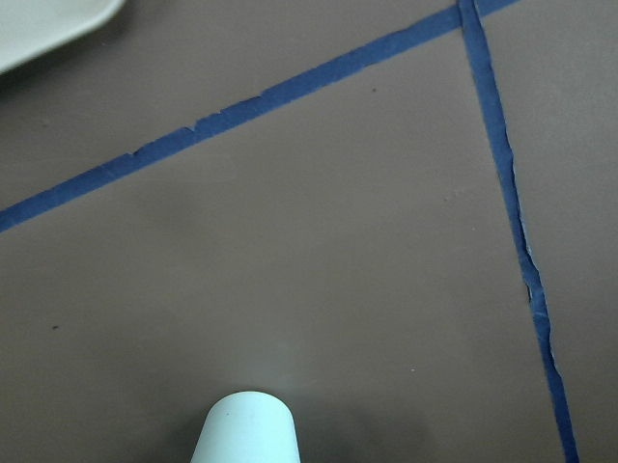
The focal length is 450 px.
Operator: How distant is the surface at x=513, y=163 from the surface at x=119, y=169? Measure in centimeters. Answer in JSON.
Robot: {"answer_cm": 19.5}
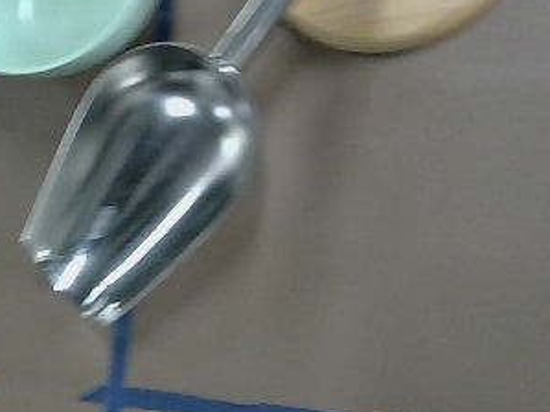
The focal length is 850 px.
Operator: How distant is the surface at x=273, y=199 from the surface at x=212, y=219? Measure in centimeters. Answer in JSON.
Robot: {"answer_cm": 3.4}
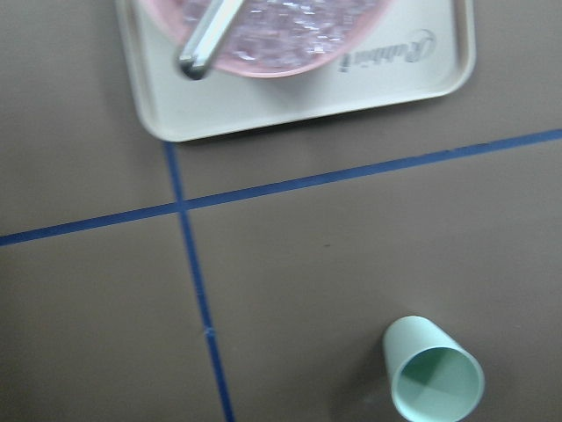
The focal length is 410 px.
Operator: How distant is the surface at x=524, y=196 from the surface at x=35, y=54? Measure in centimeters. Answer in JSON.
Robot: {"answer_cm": 48.6}
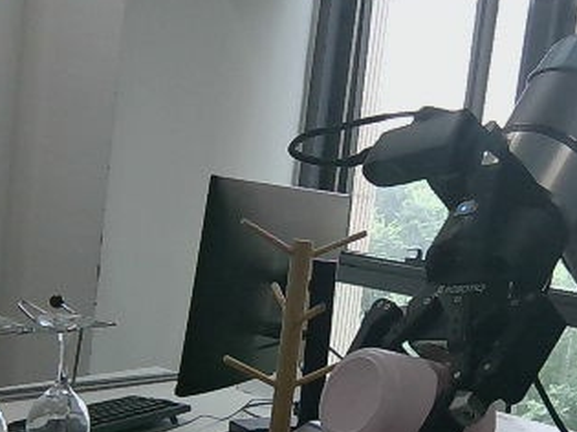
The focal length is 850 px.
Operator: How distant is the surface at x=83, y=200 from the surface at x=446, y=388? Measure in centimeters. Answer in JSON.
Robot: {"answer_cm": 221.4}
